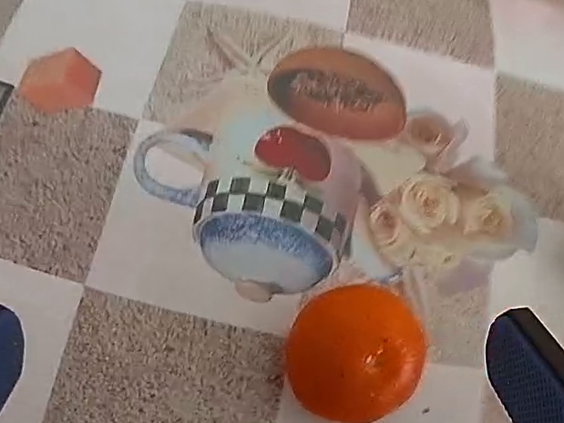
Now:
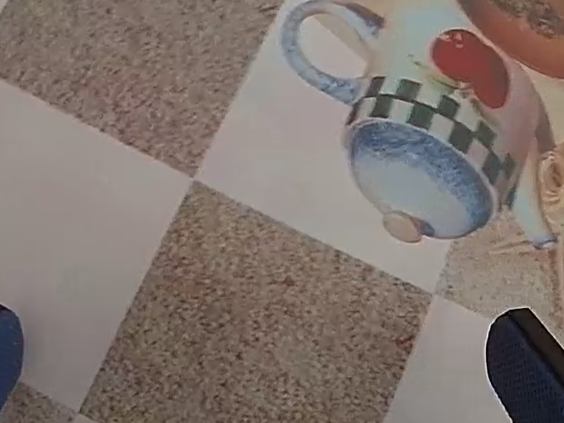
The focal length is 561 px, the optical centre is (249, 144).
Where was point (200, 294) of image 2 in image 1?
[103, 368]
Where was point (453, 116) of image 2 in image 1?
[281, 196]
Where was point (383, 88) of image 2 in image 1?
[218, 189]
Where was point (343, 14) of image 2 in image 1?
[179, 139]
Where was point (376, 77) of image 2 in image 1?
[212, 182]
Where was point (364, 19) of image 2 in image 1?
[196, 139]
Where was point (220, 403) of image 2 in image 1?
out of view
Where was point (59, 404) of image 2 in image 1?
out of view
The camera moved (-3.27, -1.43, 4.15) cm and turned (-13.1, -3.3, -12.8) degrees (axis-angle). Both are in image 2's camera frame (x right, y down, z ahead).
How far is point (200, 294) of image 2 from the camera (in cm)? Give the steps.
In image 1: (103, 368)
Lens distortion: too large to triangulate
Depth ≈ 12.4 cm
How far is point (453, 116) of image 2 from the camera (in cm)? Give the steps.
In image 1: (281, 196)
Lens distortion: too large to triangulate
Depth ≈ 14.4 cm
